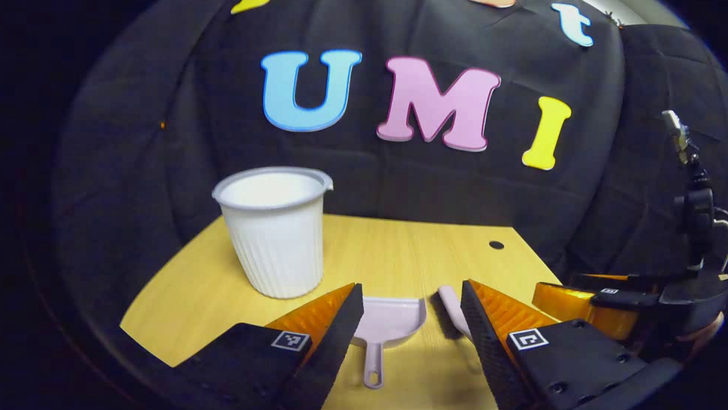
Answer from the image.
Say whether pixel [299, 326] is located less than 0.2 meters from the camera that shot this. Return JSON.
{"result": true}

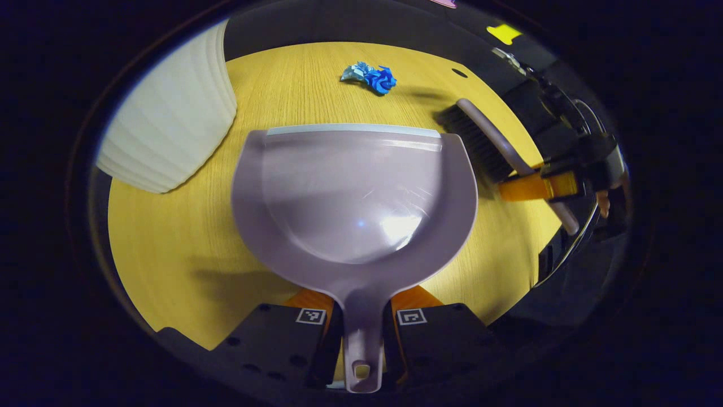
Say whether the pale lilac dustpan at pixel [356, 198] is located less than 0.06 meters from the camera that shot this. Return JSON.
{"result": false}

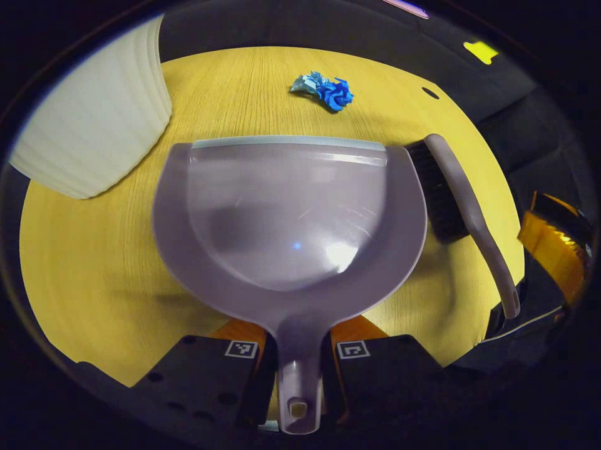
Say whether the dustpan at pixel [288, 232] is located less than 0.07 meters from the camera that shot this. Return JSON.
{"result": false}

